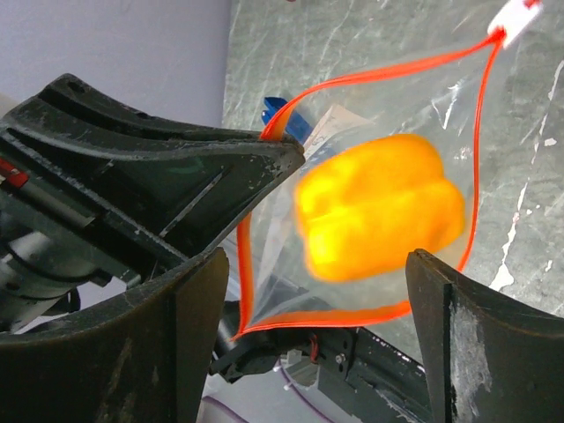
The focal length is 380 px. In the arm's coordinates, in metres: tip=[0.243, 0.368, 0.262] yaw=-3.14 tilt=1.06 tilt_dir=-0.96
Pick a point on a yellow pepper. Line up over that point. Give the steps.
Yellow pepper: pixel (380, 204)
Where the gripper would land: (417, 239)
Gap right in the image: about -0.012 m
Gap up in the image: about 0.018 m
Image right, in the arm's axes = (cos(yaw), sin(yaw)) = (cos(-3.14), sin(-3.14)) = (-1.000, -0.002)
Image up, in the arm's axes = (-sin(yaw), cos(yaw)) = (0.002, -1.000)
Move = gap right * image right + gap up * image up = -0.012 * (-1.000, -0.002) + 0.018 * (0.002, -1.000) = (0.012, -0.018) m
Goal = tip + move = (0.243, 0.368) + (0.012, -0.018) = (0.255, 0.350) m
Length of the move = sqrt(0.012^2 + (-0.018)^2) = 0.022 m
Lined up already (within 0.02 m)? 0.022 >= 0.02, so no
